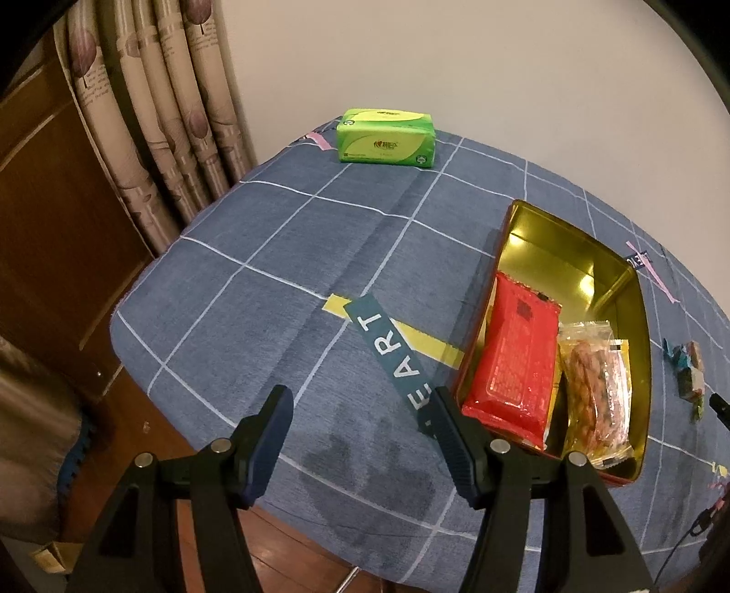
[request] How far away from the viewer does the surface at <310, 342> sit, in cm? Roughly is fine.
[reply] about 21 centimeters
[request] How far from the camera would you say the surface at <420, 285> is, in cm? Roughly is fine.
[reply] about 24 centimeters
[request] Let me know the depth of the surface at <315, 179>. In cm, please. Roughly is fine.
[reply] about 34 centimeters
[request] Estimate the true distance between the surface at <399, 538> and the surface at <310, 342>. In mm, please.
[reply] about 157 millimeters
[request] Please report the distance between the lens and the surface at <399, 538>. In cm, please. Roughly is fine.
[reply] about 14 centimeters
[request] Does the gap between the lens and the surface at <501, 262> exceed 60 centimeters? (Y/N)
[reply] N
